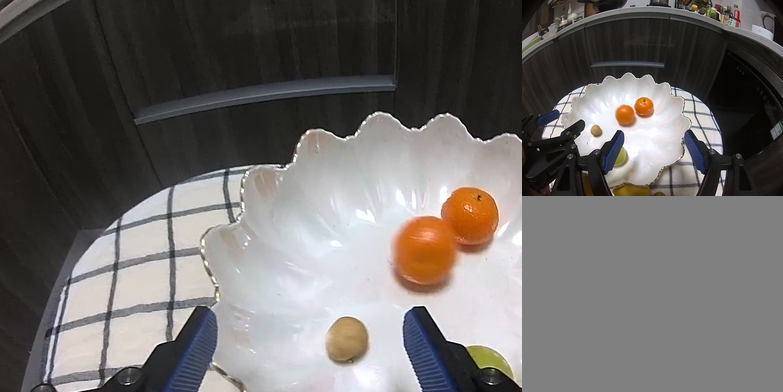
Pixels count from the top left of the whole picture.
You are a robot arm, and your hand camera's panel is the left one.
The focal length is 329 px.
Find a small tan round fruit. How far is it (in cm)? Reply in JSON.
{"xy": [347, 340], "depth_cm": 18.1}
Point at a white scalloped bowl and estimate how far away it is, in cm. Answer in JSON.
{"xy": [314, 206], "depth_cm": 25.8}
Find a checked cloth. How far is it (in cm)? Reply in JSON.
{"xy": [127, 280], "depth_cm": 26.0}
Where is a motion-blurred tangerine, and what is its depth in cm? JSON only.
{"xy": [425, 250], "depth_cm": 20.4}
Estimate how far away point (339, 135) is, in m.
0.726
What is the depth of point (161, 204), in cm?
32.8
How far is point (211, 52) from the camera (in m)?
0.569
